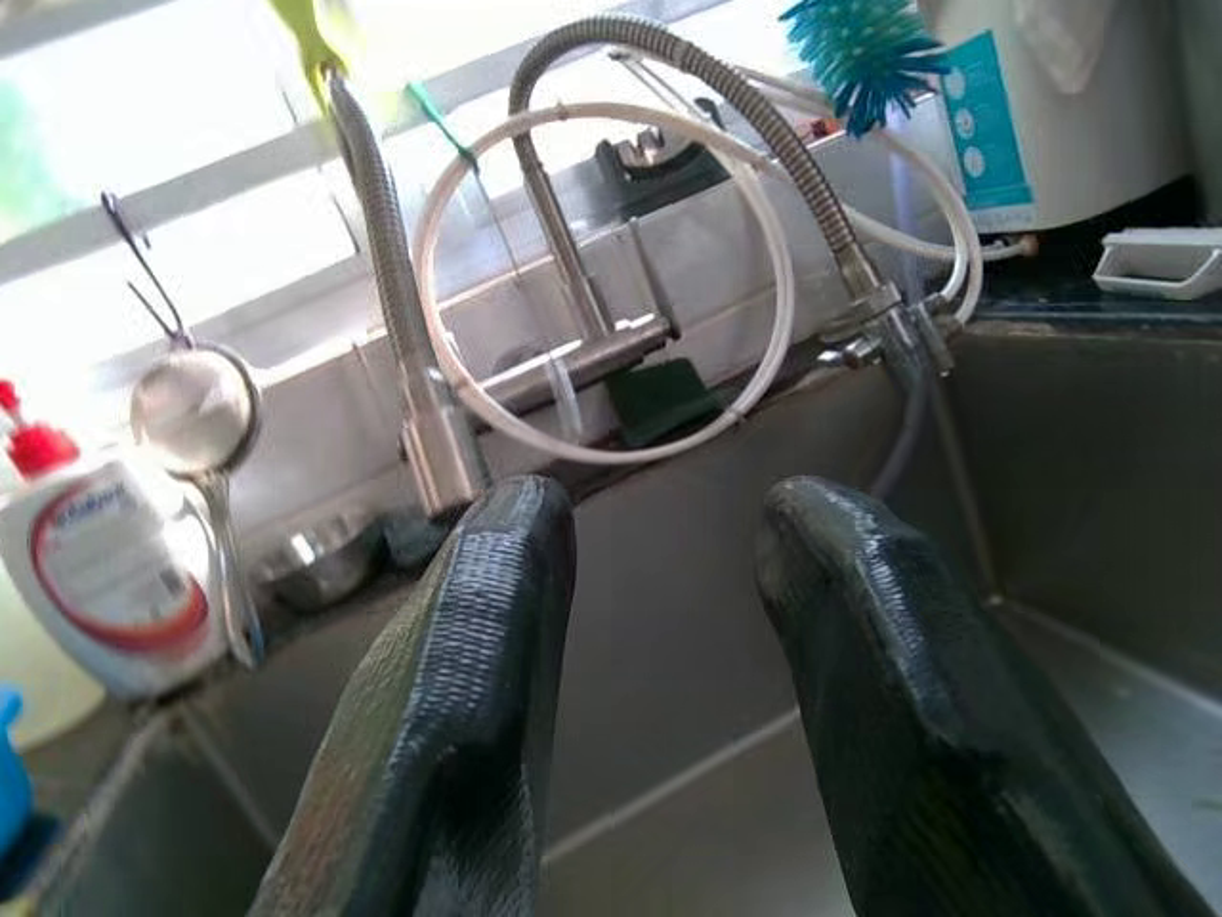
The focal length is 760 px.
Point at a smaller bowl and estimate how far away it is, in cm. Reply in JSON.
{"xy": [325, 562], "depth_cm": 45.5}
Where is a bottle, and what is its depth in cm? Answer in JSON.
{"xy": [107, 545], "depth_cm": 41.2}
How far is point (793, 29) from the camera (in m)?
0.38
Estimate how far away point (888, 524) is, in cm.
7.6
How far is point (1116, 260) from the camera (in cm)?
40.4
